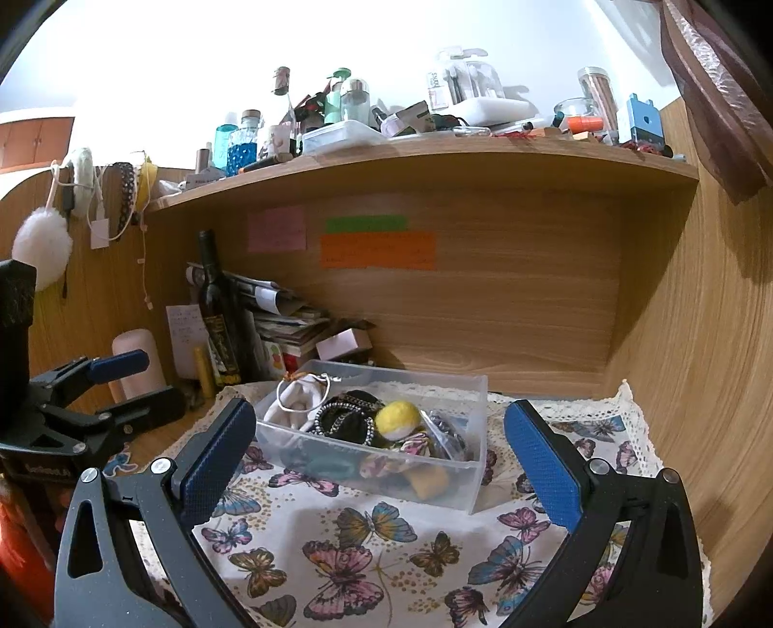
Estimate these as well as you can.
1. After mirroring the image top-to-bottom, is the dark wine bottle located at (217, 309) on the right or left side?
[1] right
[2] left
2
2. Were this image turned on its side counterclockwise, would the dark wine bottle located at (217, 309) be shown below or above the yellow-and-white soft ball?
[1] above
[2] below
2
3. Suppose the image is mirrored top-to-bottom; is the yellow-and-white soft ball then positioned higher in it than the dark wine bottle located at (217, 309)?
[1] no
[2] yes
2
